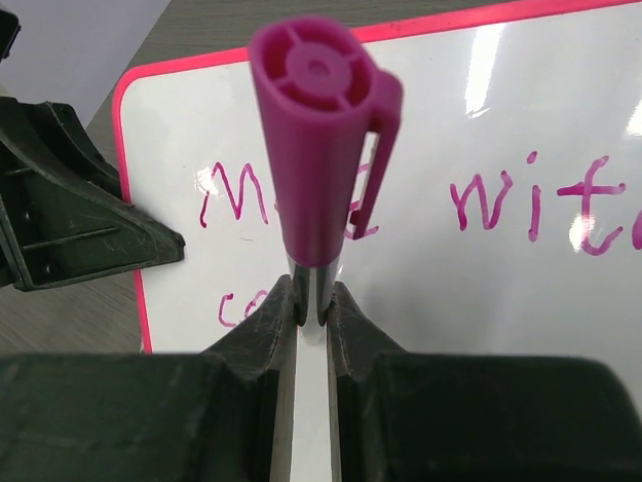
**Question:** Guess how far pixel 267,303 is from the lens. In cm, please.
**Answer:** roughly 11.5 centimeters

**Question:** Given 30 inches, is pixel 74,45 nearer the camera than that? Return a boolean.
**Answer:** true

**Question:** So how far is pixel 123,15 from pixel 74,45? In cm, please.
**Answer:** roughly 9.5 centimeters

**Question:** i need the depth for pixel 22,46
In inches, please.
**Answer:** roughly 21.0 inches

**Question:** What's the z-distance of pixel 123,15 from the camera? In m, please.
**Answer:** roughly 0.623 meters

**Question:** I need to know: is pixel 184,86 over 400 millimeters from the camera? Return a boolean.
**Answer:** false

